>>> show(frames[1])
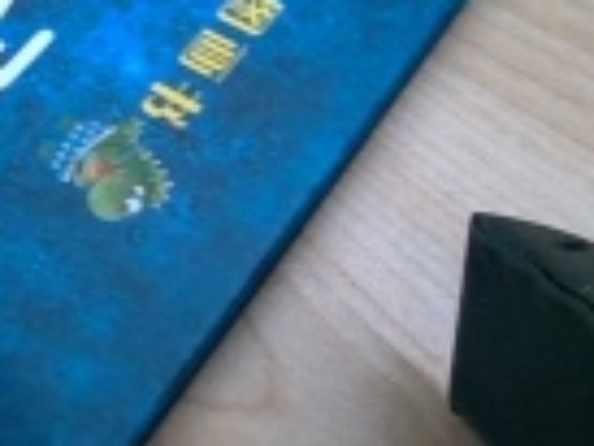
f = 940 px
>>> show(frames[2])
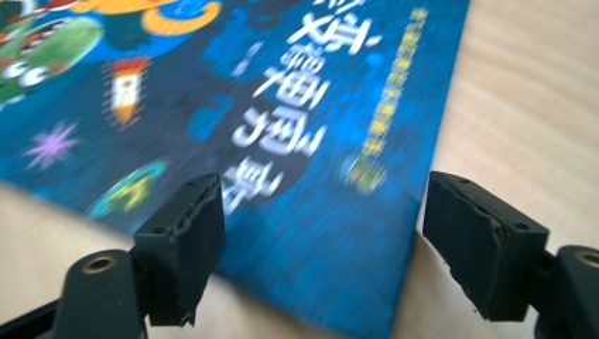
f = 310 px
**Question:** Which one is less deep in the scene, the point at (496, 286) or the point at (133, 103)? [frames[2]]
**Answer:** point at (496, 286)

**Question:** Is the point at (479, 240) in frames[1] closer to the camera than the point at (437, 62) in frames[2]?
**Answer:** Yes.

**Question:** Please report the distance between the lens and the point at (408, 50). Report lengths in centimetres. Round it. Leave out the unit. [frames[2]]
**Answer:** 15

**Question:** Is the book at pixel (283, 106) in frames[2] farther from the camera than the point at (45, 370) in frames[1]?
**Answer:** Yes.

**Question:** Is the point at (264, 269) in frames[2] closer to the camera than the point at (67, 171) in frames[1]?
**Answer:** Yes.

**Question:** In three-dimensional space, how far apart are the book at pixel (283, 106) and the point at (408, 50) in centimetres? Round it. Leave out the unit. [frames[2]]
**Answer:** 7

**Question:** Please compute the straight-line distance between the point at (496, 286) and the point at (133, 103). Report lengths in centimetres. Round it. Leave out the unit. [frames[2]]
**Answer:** 15

